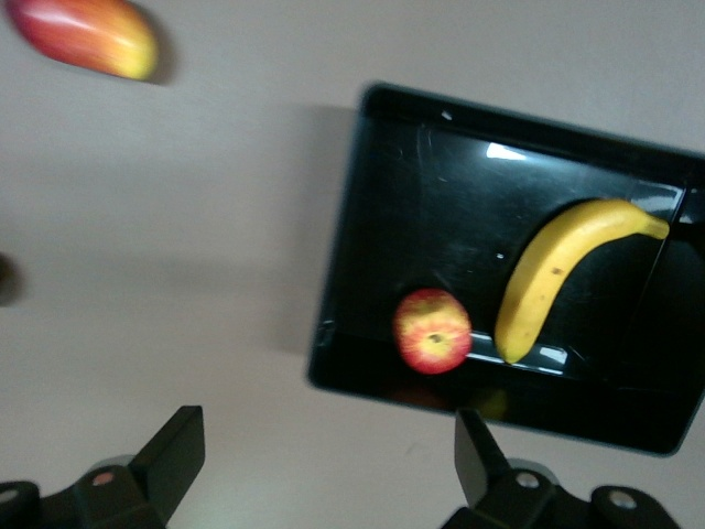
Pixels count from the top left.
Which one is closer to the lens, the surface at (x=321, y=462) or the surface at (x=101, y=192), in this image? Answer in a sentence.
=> The surface at (x=101, y=192) is closer.
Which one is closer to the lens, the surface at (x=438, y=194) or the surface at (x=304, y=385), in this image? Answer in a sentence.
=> The surface at (x=438, y=194) is closer.
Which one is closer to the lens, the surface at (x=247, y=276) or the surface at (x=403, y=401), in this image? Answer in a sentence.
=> The surface at (x=403, y=401) is closer.
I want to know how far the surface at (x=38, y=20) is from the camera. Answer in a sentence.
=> I'd say 12.9 inches.
